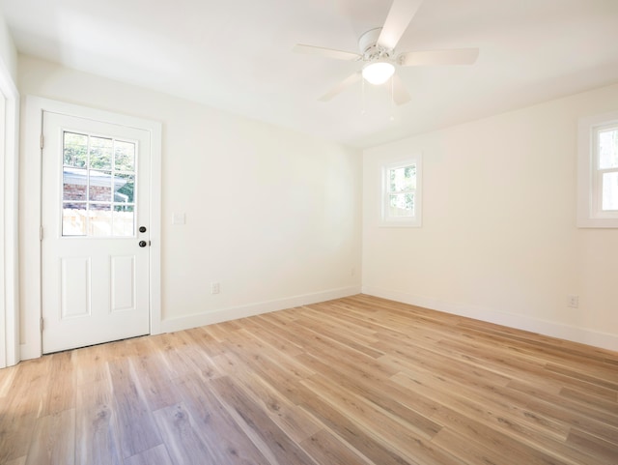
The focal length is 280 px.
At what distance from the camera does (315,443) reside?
4.73 feet

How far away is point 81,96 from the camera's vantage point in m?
2.54

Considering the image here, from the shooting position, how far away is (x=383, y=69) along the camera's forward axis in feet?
6.42

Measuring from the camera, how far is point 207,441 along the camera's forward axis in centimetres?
146

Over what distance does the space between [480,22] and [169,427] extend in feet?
10.4

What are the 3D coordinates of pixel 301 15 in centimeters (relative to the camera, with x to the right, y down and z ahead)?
(-5, -142, 183)

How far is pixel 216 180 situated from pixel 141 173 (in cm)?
77

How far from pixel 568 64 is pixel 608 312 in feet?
7.58

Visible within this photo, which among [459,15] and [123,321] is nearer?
[459,15]

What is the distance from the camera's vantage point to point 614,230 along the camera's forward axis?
2.65 m

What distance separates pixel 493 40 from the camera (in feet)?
6.68

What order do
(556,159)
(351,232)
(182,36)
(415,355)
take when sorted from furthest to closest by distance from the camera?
(351,232) → (556,159) → (415,355) → (182,36)

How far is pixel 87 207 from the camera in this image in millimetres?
2598

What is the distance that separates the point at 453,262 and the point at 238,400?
10.5 ft

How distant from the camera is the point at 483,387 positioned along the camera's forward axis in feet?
6.48

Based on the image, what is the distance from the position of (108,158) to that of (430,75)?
3.10 metres

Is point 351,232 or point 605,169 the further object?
point 351,232

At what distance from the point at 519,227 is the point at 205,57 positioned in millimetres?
3688

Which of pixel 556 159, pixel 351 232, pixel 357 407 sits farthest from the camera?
pixel 351 232

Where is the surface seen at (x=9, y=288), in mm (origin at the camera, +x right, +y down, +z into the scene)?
(-2344, 438, 2178)

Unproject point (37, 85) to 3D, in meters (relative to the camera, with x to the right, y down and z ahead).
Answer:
(-2.30, -1.24, 2.36)

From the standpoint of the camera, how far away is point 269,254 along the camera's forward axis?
380 cm

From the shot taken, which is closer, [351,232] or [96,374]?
[96,374]
